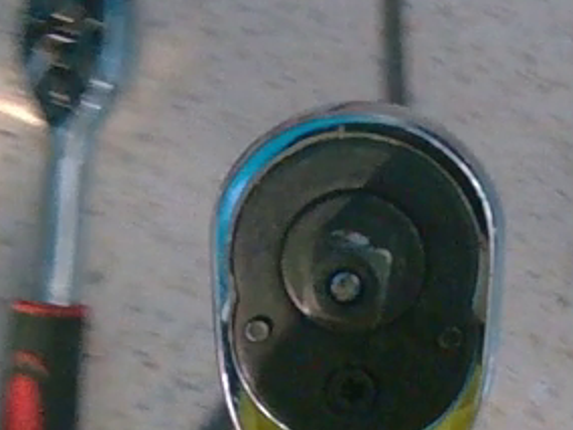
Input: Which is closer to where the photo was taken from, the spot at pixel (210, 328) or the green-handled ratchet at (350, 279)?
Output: the green-handled ratchet at (350, 279)
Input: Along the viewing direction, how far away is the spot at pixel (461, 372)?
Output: 7.4 cm
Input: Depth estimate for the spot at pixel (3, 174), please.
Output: 20.2 cm
